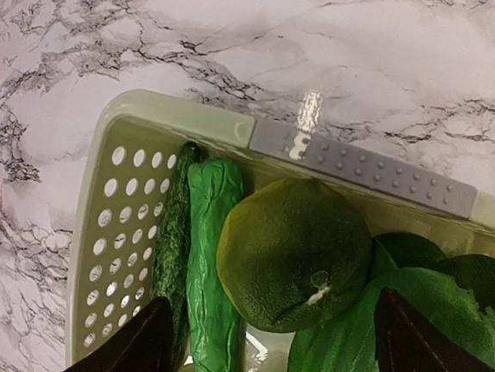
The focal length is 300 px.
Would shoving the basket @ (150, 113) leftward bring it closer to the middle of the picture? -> no
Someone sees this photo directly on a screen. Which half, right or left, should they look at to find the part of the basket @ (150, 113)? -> left
